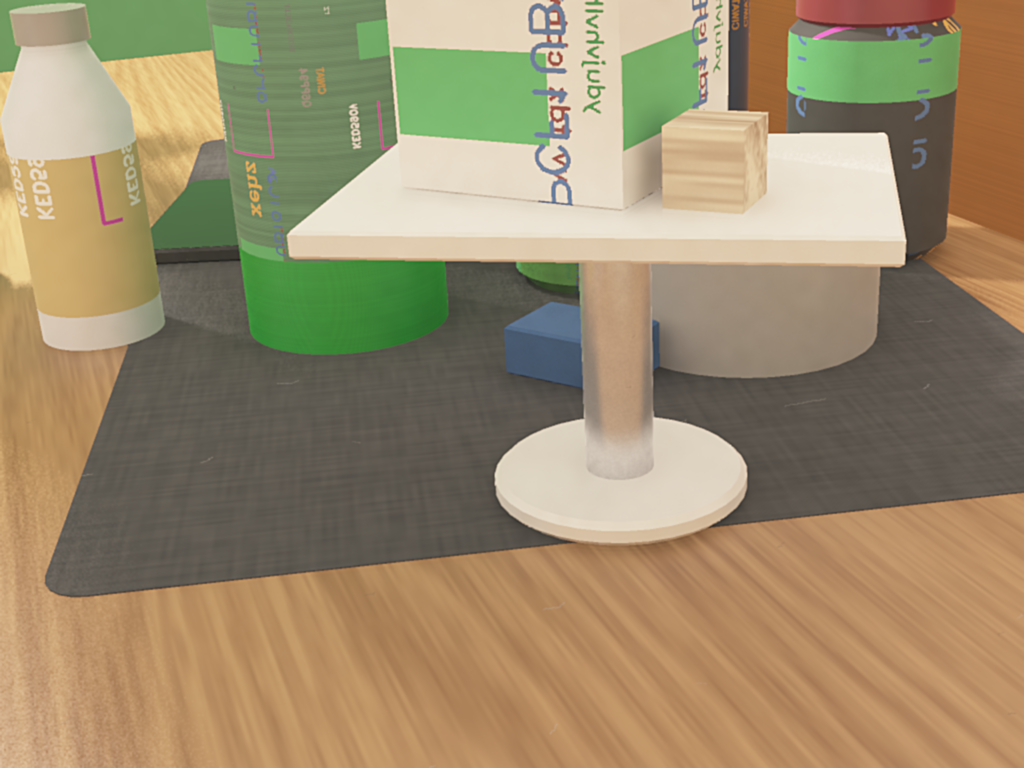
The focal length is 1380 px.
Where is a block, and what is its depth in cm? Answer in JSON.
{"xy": [714, 160], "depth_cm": 36.2}
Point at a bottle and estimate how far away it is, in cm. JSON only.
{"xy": [78, 187], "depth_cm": 56.5}
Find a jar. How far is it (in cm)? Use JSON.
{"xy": [885, 92], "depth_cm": 60.5}
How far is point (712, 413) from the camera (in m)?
0.496
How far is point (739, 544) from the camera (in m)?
0.409
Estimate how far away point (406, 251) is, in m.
0.367
